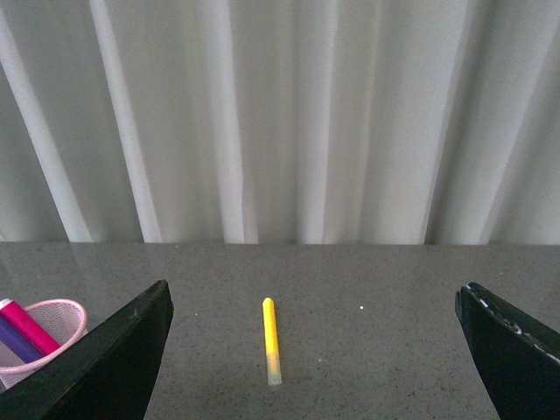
How far left or right should I steer the arm to line up with the pink pen seen at 28,326? Report lengths in cm. Use signs: + is right.

-27.0

What's the approach distance from the fingertips to the pink cup seen at 55,326? Report lengths in cm.

20.0

Estimate the left/right move needed to align the gripper with the yellow marker seen at 272,339. Report lengths in cm. Count right as positive.

-1.9

How far vertically does the pink cup seen at 55,326 sit from the gripper's forward line, in the gripper's own frame? Report lengths in cm. Use signs: + is up.

-23.9

